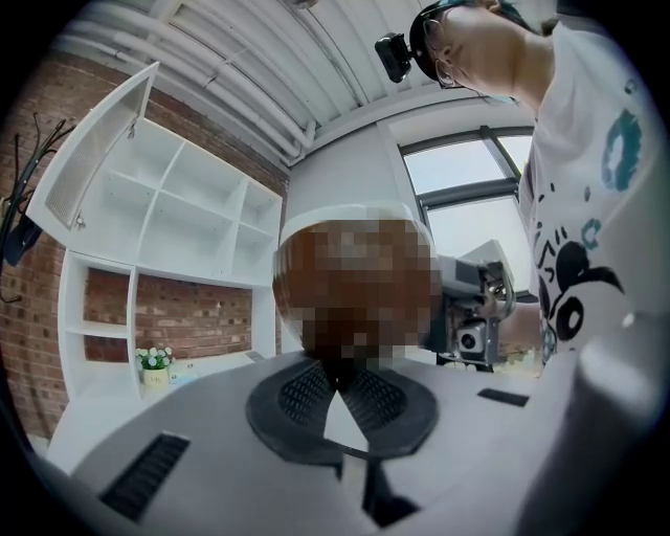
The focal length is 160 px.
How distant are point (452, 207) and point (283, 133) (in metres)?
1.651

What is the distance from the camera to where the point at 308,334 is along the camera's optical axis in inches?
3.35

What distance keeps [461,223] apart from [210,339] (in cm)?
195.8

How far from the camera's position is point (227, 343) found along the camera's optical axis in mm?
870

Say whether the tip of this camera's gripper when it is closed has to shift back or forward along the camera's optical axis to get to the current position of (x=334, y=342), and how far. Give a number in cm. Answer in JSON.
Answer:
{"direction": "back", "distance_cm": 3.0}

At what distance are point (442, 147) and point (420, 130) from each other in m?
0.277

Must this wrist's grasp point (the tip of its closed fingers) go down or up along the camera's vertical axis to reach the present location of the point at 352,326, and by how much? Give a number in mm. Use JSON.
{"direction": "up", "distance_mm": 24}

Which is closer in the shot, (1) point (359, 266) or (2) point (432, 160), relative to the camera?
(1) point (359, 266)

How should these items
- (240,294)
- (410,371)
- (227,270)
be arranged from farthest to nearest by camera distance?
1. (240,294)
2. (227,270)
3. (410,371)

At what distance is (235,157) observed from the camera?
1065 millimetres

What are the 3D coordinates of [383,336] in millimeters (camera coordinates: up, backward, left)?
(-36, -76, -26)

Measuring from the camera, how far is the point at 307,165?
1.585m

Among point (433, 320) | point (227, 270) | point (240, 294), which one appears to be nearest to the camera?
point (433, 320)

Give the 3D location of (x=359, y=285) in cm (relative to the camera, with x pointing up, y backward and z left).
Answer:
(-0.9, -7.5, -1.2)

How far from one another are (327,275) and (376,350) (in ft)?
0.159

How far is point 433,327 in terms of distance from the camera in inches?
6.18

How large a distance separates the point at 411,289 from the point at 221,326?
1158 mm

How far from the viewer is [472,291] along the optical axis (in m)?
0.118

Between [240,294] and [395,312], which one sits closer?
[395,312]

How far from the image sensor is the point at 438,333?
6.18 inches

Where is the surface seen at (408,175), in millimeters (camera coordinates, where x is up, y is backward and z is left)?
(806, -1197, -653)

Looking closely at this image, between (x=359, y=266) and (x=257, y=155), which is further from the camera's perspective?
(x=257, y=155)

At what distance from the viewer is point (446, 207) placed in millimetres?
1105

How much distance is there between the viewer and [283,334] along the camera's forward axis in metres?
1.250

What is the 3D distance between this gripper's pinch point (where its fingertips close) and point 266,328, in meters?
0.978

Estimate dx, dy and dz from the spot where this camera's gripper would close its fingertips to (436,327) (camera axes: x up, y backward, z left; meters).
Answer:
(-0.016, -0.047, -0.109)

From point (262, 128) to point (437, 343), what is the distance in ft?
5.492
